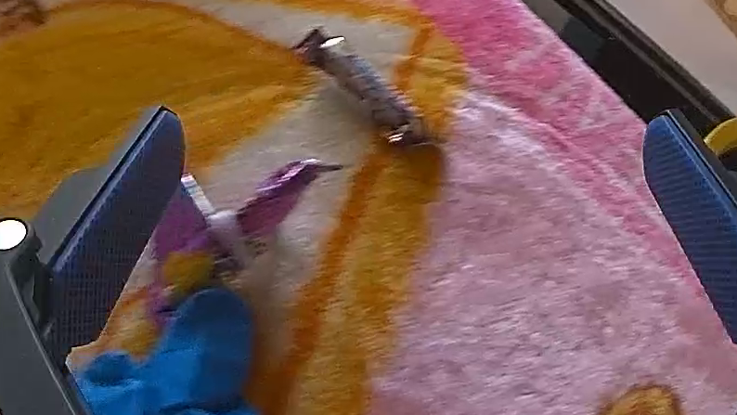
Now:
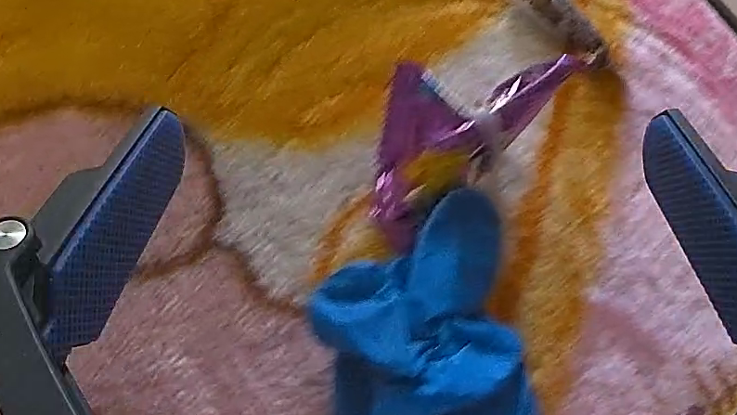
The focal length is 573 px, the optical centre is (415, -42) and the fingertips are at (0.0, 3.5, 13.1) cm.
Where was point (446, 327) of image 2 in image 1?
out of view
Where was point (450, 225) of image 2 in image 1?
[196, 322]
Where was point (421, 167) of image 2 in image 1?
[175, 266]
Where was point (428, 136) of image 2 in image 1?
[182, 237]
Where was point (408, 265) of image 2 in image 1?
[154, 357]
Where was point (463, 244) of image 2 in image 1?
[209, 340]
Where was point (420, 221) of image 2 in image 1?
[170, 317]
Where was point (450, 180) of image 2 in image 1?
[199, 280]
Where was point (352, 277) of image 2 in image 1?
[107, 363]
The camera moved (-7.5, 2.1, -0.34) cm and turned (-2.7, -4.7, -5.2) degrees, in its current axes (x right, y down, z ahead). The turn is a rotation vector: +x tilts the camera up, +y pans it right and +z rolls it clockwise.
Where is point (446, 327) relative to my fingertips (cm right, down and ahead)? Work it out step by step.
Match in image 1: out of view, so can't triangulate
Depth by eye ≈ 12.6 cm
Right of the camera ≈ 0.8 cm
Down from the camera ≈ 9.6 cm
Offset = (right, down, depth) - fingertips = (0.8, 9.6, 12.6) - (0.0, 3.5, 13.1) = (0.8, 6.1, -0.5) cm
Would the fingertips close on that exact spot? no
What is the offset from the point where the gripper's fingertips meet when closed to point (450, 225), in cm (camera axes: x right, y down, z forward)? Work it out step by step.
Match in image 1: (196, 322)
Lens distortion: too large to triangulate
Depth by eye ≈ 15.4 cm
Right of the camera ≈ 1.0 cm
Down from the camera ≈ 7.8 cm
Offset = (right, down, depth) - fingertips = (1.0, 7.8, 15.4) - (0.0, 3.5, 13.1) = (1.0, 4.3, 2.3) cm
Would the fingertips close on that exact spot? no
